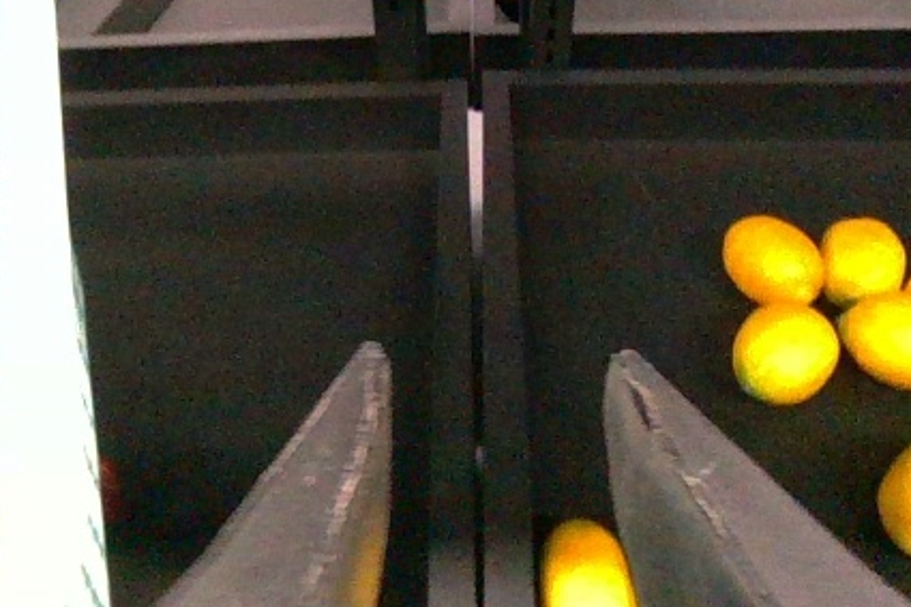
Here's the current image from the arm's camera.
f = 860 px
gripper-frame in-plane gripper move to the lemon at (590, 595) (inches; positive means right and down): (+3, +14)
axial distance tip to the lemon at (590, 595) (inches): 9
